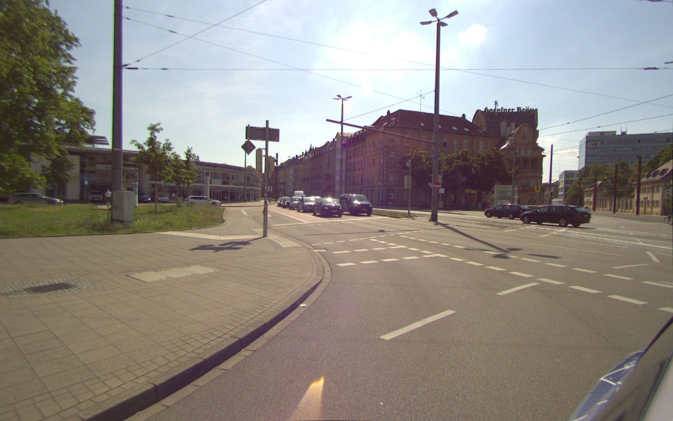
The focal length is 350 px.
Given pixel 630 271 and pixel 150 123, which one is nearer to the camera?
pixel 630 271

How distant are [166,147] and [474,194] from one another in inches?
2639

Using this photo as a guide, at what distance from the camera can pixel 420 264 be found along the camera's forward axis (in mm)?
8370

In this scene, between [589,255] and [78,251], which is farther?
[589,255]

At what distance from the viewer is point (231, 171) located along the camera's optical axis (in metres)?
71.8

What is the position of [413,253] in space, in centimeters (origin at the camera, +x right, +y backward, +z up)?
(234, -1001, -131)

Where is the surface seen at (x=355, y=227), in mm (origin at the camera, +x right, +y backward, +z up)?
(1270, -18863, -1079)

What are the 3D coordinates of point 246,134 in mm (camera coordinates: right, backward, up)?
(-3399, -13816, 2749)

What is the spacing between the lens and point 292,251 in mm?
10308

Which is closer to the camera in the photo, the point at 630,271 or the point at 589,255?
the point at 630,271

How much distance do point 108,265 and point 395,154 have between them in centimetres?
6476

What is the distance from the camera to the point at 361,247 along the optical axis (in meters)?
11.3

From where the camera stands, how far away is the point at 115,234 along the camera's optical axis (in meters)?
11.9

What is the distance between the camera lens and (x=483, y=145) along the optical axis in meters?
75.4

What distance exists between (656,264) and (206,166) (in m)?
63.9

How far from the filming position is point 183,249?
9568 millimetres

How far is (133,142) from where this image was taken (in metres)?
20.7

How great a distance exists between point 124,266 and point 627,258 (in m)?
12.6

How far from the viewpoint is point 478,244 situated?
1222 cm

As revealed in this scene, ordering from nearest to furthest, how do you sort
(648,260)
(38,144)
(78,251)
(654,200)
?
(78,251), (648,260), (38,144), (654,200)

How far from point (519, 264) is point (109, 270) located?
902cm

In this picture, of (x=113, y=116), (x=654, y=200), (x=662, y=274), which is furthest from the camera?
(x=654, y=200)

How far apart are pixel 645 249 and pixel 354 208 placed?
65.9 feet
